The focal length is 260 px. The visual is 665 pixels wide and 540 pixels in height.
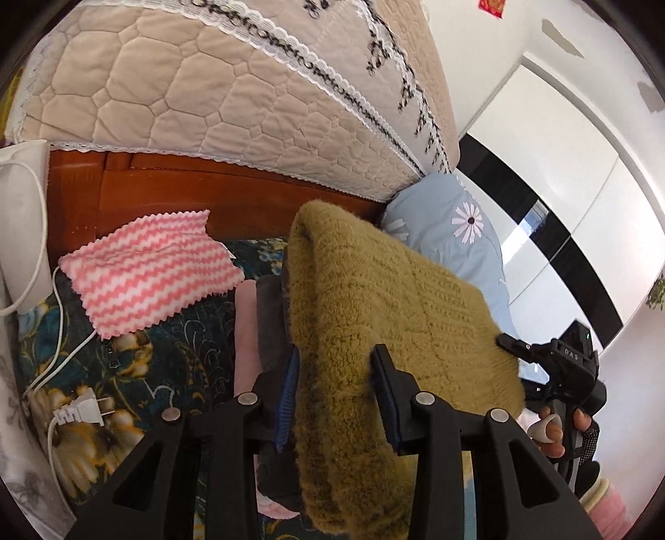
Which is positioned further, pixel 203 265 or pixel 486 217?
pixel 486 217

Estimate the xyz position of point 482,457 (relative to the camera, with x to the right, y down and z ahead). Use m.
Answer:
(0.046, 0.052, 0.054)

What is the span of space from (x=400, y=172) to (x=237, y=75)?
0.585 meters

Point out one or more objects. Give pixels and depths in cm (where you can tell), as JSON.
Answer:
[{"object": "light blue pillow", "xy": [453, 224], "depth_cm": 72.1}, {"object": "pink-and-white zigzag cloth", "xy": [153, 270], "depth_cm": 22.6}, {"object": "beige quilted cover", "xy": [232, 95], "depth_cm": 19.7}, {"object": "plug", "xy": [89, 409]}, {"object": "olive-green knitted sweater", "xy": [387, 298], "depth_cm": 15.9}, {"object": "wooden headboard", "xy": [187, 195], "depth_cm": 28.3}]

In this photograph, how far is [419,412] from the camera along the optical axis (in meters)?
0.071

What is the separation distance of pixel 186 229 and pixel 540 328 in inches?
86.99

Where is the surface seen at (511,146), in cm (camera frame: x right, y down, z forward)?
(132.1, -102.2, 131.8)

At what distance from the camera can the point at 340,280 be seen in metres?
0.137

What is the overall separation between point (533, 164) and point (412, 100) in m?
1.595

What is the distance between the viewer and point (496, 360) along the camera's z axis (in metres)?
0.218

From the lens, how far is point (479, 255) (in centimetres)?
71.1

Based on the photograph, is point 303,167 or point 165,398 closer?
point 165,398

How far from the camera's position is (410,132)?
0.542 m

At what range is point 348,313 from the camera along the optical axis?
0.123 m

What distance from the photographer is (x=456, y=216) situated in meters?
0.725

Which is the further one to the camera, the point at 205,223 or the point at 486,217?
the point at 486,217

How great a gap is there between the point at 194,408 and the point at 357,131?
1.552 ft

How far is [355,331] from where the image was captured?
0.117m
